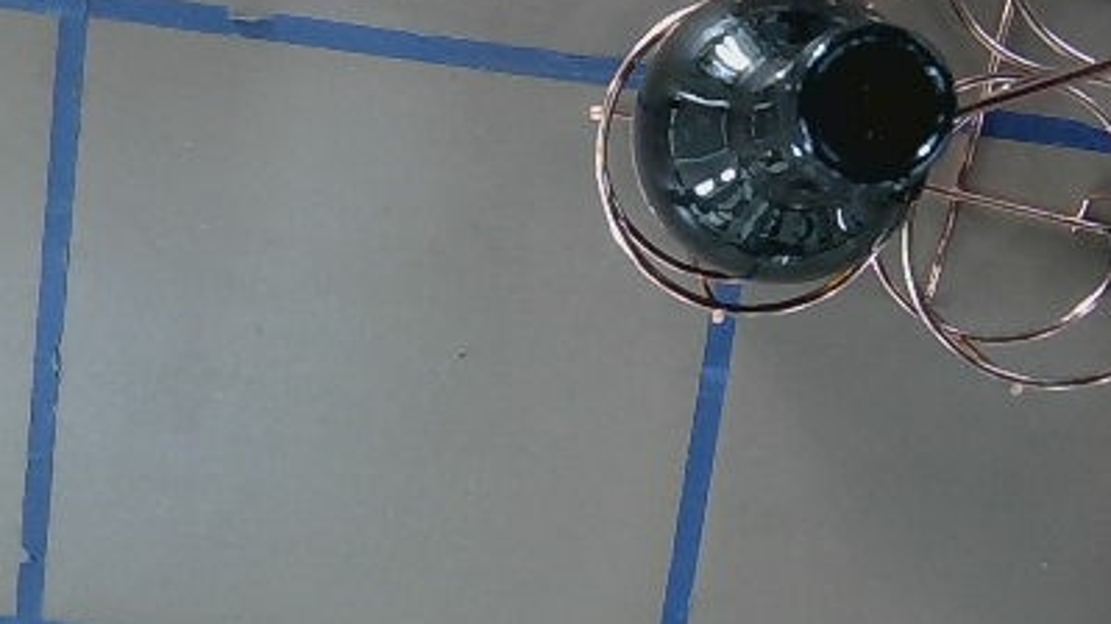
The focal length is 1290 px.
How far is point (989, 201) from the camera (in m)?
0.46
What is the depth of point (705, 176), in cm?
29.1
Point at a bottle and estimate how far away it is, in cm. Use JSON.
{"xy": [797, 118], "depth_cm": 20.7}
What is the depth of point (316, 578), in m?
0.49
